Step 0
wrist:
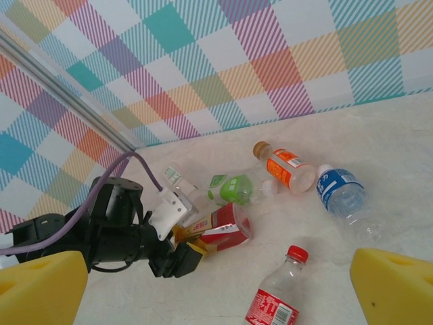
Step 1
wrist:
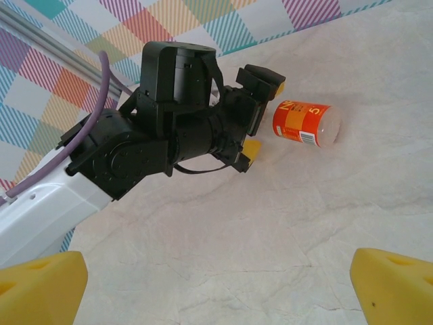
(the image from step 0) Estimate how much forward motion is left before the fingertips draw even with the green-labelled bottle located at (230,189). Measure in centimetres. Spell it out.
Thirty-eight centimetres.
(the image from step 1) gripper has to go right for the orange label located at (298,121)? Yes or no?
Yes.
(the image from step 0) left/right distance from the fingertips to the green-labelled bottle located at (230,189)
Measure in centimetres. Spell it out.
Right: three centimetres.
